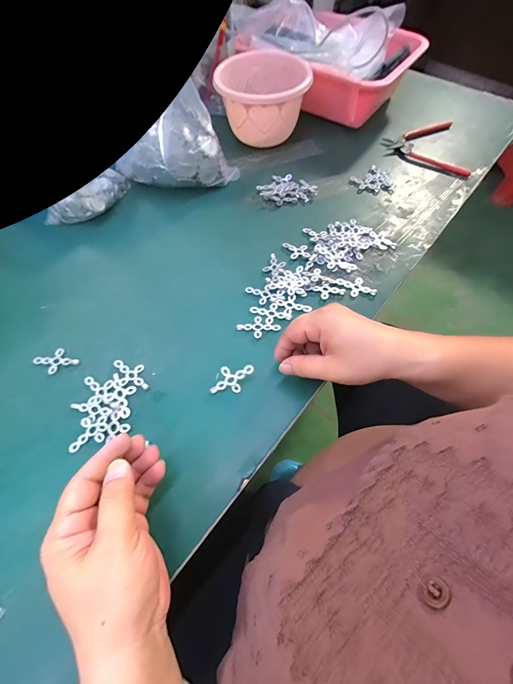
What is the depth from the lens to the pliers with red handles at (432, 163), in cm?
49.5
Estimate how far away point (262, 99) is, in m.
0.435
